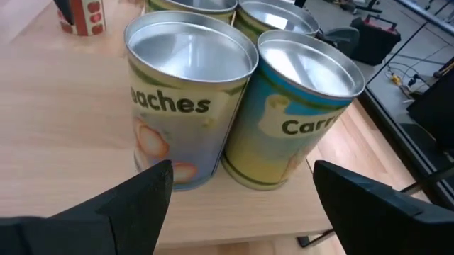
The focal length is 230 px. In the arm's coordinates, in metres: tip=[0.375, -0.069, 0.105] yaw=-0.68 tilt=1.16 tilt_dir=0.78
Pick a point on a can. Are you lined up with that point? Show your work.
Can: at (306, 83)
Going straight down, the gripper lands at: (215, 225)
Gap right in the picture ≈ 0.028 m
Gap up in the picture ≈ 0.040 m
Picture right, in the arm's axes = (cos(yaw), sin(yaw)) = (cos(-0.68), sin(-0.68)) = (0.778, -0.629)
Picture up, in the arm's axes = (-sin(yaw), cos(yaw)) = (0.629, 0.778)
Move = gap right × picture right + gap up × picture up = 0.028 × (0.778, -0.629) + 0.040 × (0.629, 0.778) = (0.047, 0.014) m
Target = tip + move = (0.375, -0.069) + (0.047, 0.014) = (0.422, -0.055) m
Distance to move = √(0.047² + 0.014²) = 0.049 m
Lined up (within 0.02 m)? 0.049 ≥ 0.02, so no
